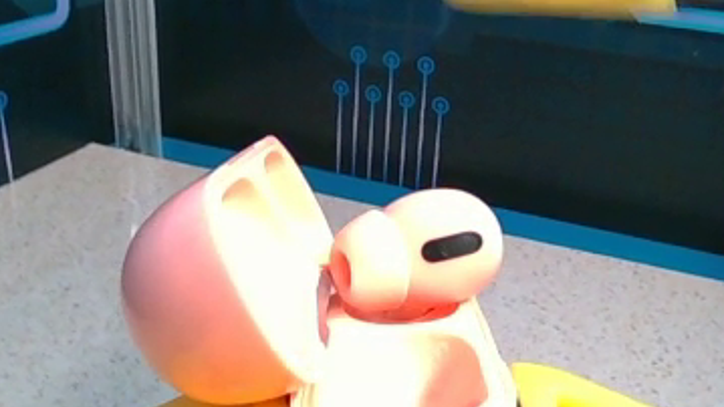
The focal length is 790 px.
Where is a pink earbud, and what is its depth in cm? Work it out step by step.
Pixel: (420, 256)
Edge pixels: (335, 289), (498, 223)
Size in the image = sqrt((498 - 335)^2 + (289 - 223)^2) = 176 px
Actual size ≈ 2.3 cm
Distance = focal length * actual size / size in the image = 790 * 2.3 / 176 = 10.3 cm
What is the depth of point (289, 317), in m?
0.076
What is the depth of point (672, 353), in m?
0.566
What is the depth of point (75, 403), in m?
0.488
